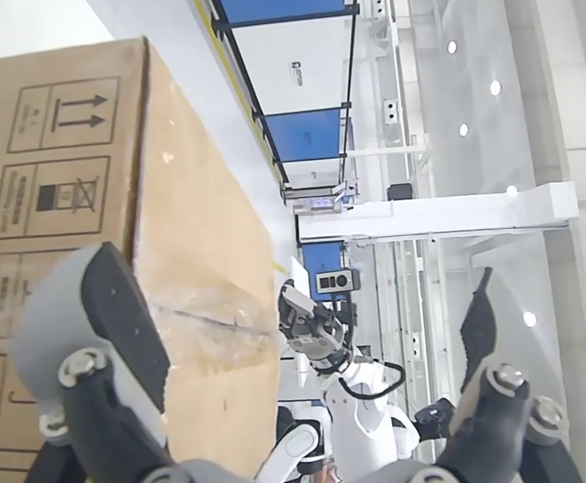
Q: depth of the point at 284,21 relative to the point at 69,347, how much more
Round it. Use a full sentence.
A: The distance from the camera to the point at 284,21 exceeds that to the point at 69,347 by 2.8 m.
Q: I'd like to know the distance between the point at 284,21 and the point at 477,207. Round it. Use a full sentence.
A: The distance of the point at 284,21 from the point at 477,207 is about 5.6 m.
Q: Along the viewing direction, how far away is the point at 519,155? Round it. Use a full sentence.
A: The camera is separated from the point at 519,155 by 7.2 m.
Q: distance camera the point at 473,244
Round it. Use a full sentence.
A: In this image, the depth of the point at 473,244 is roughly 8.5 m.
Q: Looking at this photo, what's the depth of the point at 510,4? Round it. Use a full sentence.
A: The point at 510,4 appears at a camera distance of 7.2 m.
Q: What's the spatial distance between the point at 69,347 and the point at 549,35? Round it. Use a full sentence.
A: The segment joining the point at 69,347 and the point at 549,35 has a length of 8.7 m.
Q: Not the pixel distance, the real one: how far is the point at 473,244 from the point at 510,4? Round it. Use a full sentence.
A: The distance separating the point at 473,244 and the point at 510,4 is roughly 5.1 m.
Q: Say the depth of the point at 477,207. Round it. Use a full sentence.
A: Relative to the camera, the point at 477,207 sits at a depth of 7.0 m.
